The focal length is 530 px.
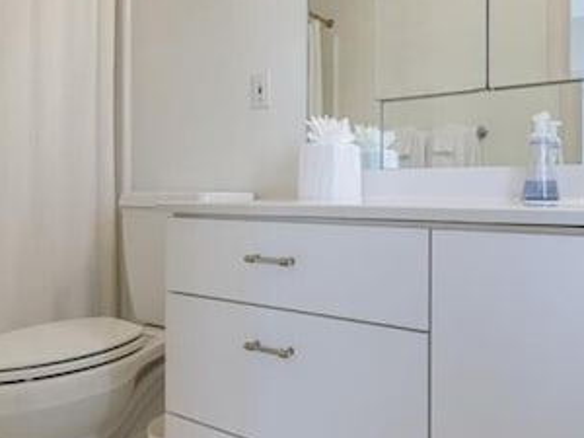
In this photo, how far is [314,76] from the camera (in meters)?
1.47

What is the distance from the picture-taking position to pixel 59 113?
1851 millimetres

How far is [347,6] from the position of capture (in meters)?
1.41

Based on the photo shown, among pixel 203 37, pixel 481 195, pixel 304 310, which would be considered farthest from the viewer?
pixel 203 37

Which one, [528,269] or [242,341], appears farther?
[242,341]

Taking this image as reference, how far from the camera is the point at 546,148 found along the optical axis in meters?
1.04

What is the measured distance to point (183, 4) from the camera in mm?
1748

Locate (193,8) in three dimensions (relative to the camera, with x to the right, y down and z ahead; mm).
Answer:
(-313, -694, 1720)

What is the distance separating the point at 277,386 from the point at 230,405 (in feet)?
0.44

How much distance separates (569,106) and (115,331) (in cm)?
127

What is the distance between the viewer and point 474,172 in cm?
122

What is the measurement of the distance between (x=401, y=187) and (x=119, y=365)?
84 centimetres

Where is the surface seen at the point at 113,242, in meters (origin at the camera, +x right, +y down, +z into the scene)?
(-0.64, 0.08, 2.00)

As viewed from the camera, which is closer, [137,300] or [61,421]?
[61,421]

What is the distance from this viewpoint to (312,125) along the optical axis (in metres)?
1.33

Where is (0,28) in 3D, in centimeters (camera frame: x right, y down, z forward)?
(-91, -61, 172)

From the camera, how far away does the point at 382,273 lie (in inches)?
34.3

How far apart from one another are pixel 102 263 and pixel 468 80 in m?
1.42

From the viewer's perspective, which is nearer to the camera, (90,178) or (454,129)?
(454,129)

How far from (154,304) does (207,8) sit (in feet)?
3.11

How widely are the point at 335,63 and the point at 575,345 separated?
1.00 meters

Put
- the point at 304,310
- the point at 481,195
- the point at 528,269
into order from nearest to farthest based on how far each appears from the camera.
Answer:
the point at 528,269, the point at 304,310, the point at 481,195

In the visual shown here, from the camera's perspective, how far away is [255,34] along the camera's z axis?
156 centimetres
